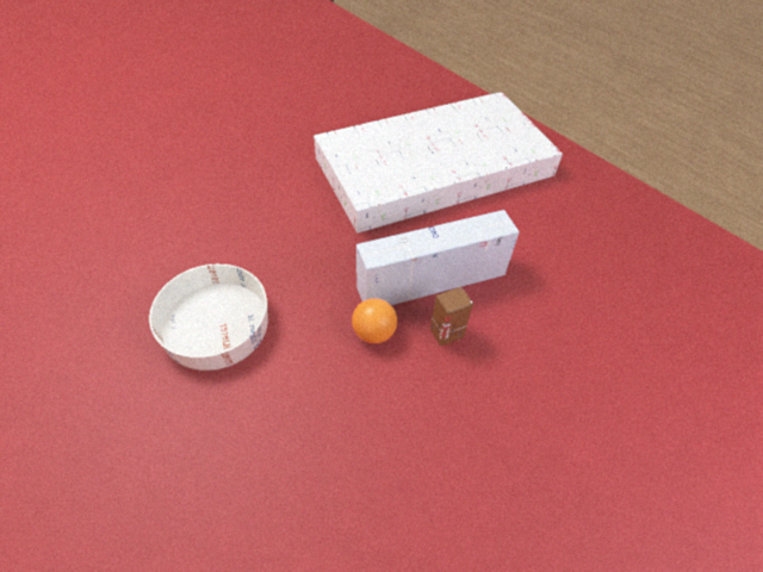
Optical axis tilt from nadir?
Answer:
38°
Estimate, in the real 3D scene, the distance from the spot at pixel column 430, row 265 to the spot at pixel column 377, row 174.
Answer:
14.7 cm
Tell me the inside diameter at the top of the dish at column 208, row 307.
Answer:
9.8 cm
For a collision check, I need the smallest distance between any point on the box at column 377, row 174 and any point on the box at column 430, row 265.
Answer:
7.0 cm
